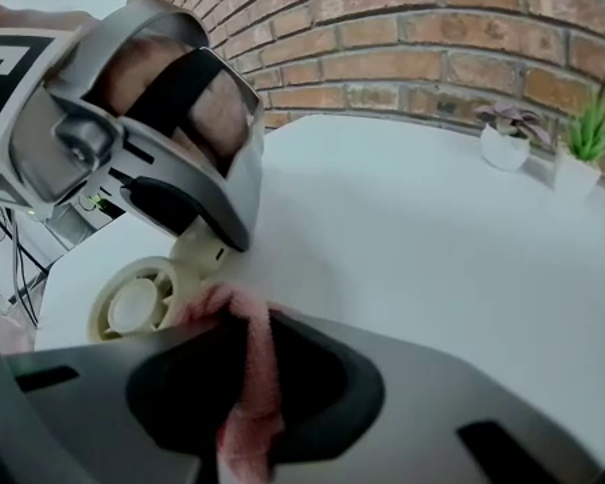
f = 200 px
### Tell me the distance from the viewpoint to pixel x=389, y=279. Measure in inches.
Around 5.2 inches

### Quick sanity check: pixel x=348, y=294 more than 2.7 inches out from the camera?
Yep

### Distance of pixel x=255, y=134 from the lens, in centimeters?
Around 10.4 centimeters

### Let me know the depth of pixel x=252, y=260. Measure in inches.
Around 6.2 inches

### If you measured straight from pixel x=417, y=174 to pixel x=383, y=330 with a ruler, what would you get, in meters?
Around 0.173 meters

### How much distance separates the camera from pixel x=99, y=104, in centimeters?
Around 3.7 centimeters

